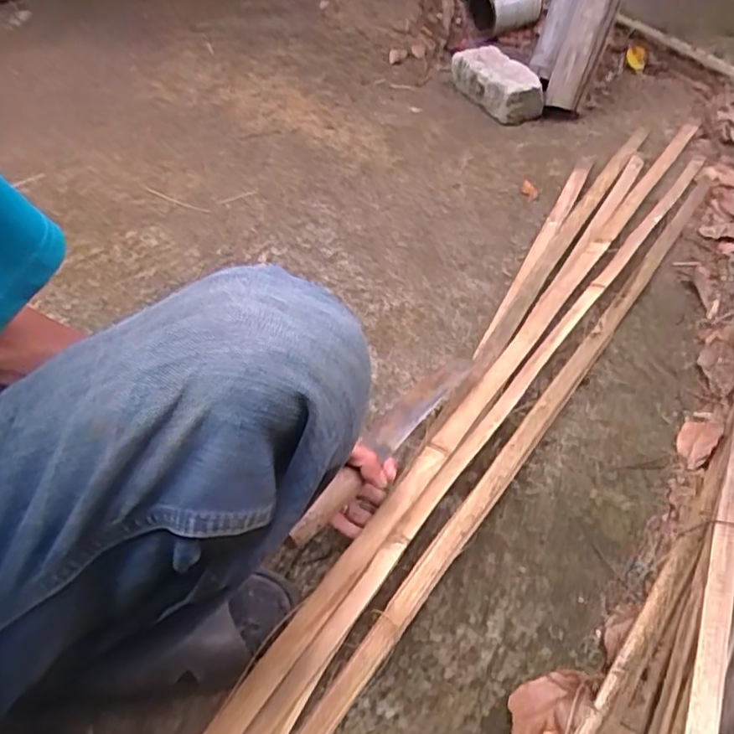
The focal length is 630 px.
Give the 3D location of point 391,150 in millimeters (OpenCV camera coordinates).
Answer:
(44, -383, 1116)

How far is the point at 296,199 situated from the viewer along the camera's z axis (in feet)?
3.39

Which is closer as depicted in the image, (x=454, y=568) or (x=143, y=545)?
(x=143, y=545)

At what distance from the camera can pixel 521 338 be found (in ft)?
2.58

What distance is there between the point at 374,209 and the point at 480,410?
43.6cm

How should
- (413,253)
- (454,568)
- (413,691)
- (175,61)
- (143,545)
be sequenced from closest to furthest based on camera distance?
(143,545) → (413,691) → (454,568) → (413,253) → (175,61)

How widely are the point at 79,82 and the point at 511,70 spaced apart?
2.919ft

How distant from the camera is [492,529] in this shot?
656 mm

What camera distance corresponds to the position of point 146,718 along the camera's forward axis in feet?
1.81

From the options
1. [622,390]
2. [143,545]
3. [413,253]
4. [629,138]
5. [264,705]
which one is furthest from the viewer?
[629,138]

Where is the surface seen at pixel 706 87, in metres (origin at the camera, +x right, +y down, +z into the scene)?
(0.625, -0.514, 1.160)

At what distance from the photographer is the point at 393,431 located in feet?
2.06

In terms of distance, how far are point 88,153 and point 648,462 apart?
1077mm

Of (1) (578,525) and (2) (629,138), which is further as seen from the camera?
(2) (629,138)

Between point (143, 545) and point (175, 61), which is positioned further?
point (175, 61)

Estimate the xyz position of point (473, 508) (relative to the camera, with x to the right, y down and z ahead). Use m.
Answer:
(0.109, 0.144, 0.642)

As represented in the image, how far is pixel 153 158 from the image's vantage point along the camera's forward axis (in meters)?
1.12

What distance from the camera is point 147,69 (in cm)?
133.8

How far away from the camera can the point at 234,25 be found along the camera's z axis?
1409mm

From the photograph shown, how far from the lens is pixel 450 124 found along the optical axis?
116.7 centimetres

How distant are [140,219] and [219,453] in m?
0.83

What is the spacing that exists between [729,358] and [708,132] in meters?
0.52
